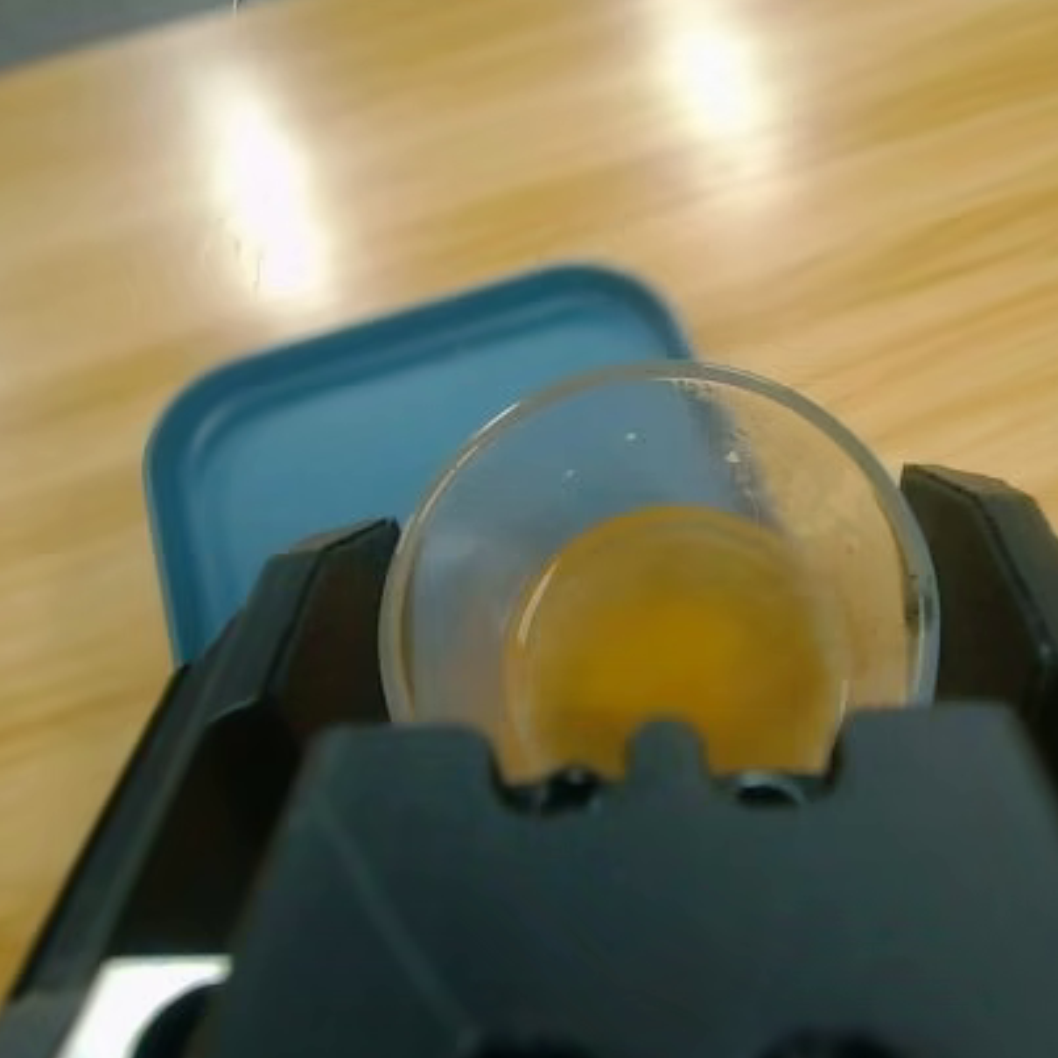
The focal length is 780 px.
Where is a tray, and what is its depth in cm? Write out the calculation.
Pixel: (297, 444)
Edges: (154, 544), (604, 268)
Size in the image = √((604 − 154)² + (544 − 268)²) = 528 px
Actual size ≈ 16.4 cm
Depth = focal length × actual size / size in the image = 780 × 16.4 / 528 = 24.2 cm
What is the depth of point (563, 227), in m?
0.273
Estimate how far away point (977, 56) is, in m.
0.293
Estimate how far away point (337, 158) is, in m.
0.284
